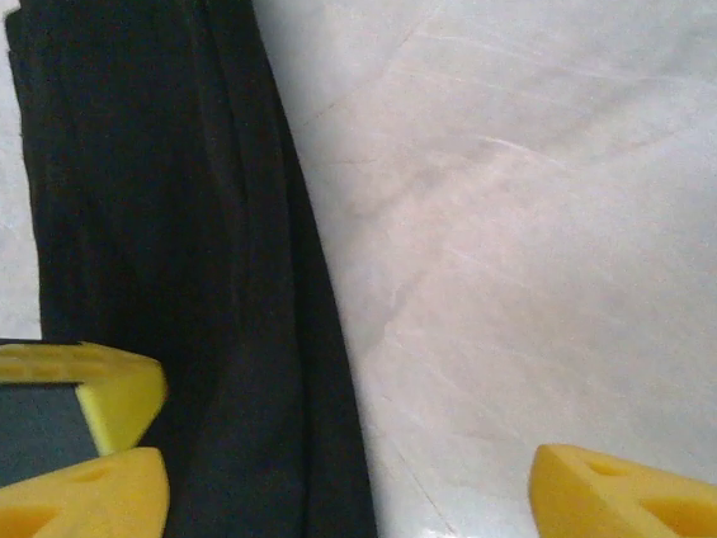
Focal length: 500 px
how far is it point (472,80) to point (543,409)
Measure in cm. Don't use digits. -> Ten centimetres.
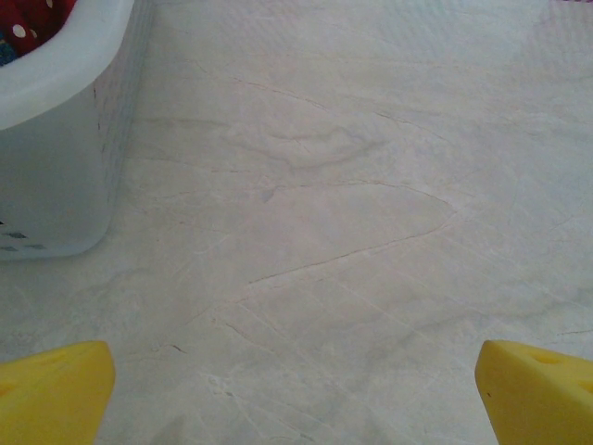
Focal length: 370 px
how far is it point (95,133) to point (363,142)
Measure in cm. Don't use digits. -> Fifteen centimetres.
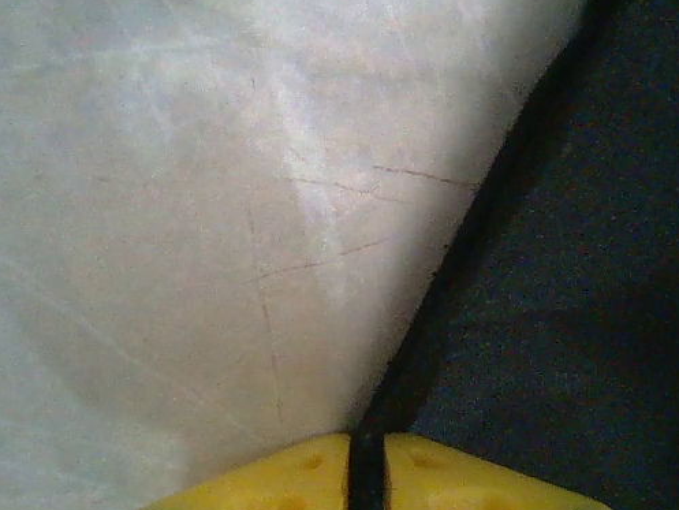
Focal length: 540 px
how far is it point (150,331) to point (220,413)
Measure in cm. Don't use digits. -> Two centimetres.
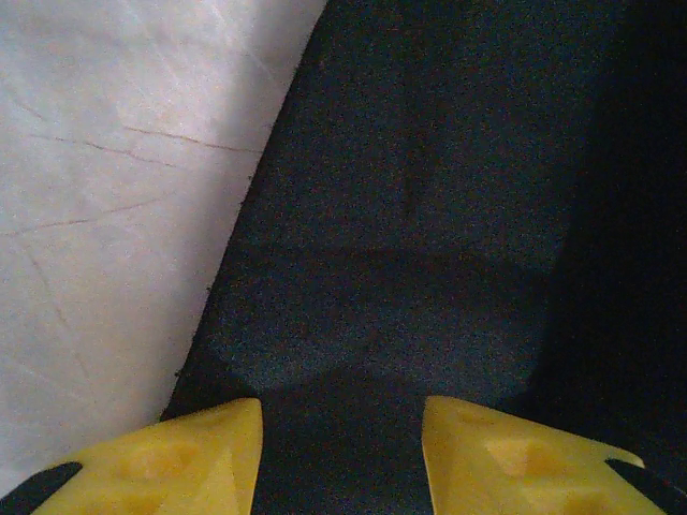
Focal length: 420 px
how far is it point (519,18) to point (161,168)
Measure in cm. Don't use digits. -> Seven centimetres.
